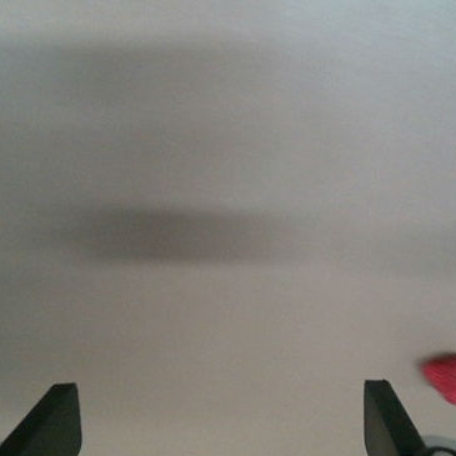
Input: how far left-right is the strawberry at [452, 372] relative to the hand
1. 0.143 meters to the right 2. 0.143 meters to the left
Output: 1
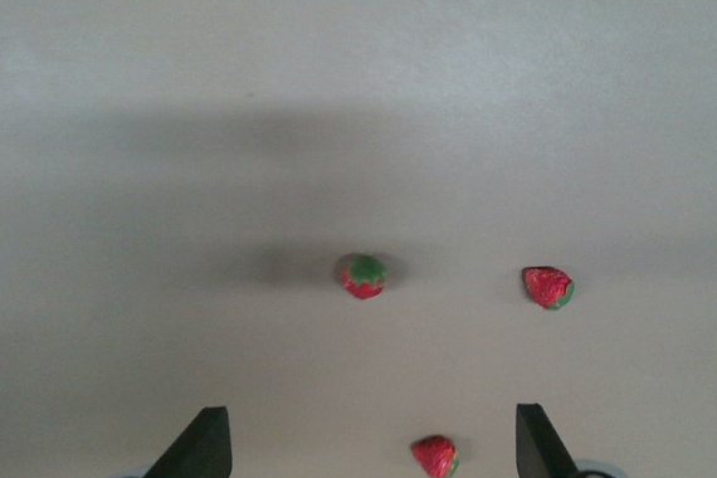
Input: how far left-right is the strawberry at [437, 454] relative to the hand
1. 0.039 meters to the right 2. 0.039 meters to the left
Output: 1
